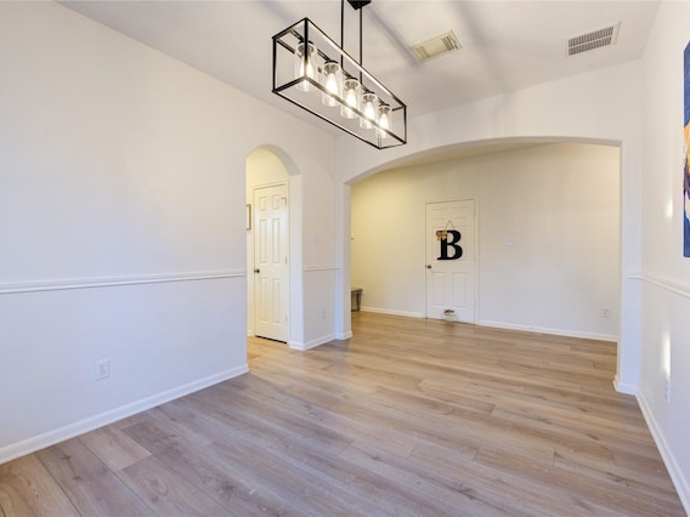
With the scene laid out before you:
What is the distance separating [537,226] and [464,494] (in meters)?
4.24

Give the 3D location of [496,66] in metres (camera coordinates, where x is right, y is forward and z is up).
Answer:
(1.25, 2.80, 1.60)

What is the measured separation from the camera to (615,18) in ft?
7.35

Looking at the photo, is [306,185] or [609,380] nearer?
[609,380]

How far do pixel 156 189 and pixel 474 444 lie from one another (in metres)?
2.80

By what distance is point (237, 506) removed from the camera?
151 cm

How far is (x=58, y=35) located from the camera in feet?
6.55

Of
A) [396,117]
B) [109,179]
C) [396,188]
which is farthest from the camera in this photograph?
[396,188]

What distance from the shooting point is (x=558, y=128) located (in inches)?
121

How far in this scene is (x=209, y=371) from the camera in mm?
2896

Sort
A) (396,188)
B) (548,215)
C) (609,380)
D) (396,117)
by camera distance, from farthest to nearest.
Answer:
(396,188) > (548,215) > (396,117) > (609,380)

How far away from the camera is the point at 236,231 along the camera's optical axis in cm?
308

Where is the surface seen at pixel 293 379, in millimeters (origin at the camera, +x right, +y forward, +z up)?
(-479, 3020, -1106)

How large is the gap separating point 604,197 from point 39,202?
19.0ft

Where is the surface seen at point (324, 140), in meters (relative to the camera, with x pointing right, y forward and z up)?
(-0.26, 4.19, 1.50)

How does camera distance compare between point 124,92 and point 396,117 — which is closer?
point 124,92

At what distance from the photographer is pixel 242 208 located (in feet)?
10.2

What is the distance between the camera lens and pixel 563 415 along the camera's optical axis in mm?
2380

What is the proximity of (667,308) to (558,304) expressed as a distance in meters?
3.00

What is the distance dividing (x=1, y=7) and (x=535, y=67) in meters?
3.66

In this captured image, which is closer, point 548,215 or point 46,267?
point 46,267

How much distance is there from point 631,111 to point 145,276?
13.3ft

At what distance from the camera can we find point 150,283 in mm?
2455
